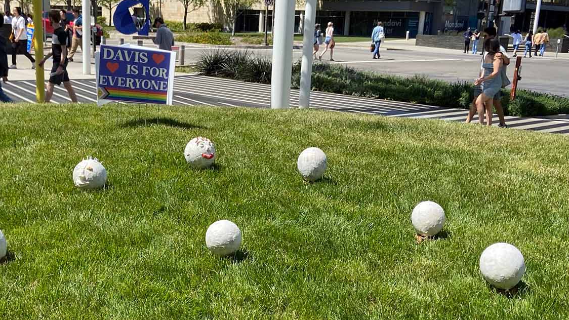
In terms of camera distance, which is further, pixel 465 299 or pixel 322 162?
pixel 322 162

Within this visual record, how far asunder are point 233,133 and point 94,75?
44.2ft

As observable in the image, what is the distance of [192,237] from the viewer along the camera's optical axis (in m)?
4.36

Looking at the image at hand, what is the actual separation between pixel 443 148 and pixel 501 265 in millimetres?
3673

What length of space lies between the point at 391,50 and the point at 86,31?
99.6 ft

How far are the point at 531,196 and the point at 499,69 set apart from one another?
544 cm

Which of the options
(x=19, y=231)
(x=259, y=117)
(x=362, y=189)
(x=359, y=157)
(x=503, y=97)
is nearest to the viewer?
(x=19, y=231)

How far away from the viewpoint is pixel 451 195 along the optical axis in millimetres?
5645

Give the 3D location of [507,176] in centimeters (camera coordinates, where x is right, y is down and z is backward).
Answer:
(226, 17, -631)

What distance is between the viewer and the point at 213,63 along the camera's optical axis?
20.6 meters

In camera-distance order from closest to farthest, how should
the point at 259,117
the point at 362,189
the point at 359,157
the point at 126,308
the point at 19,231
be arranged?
the point at 126,308, the point at 19,231, the point at 362,189, the point at 359,157, the point at 259,117

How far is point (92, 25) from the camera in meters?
22.4

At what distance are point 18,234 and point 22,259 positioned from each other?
1.25ft

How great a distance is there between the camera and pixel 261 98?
603 inches

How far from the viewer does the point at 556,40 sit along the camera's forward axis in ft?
162

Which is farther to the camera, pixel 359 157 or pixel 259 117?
pixel 259 117

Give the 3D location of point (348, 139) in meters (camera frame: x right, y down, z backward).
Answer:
(0.77, -0.25, -7.33)

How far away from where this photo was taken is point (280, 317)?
11.3ft

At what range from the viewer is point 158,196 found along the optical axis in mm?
5081

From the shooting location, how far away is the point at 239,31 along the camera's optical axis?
226ft

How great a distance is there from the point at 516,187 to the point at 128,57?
4456 millimetres

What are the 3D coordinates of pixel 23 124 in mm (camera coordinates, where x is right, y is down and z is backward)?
(-3097, -415, -6716)

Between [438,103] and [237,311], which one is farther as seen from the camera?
[438,103]
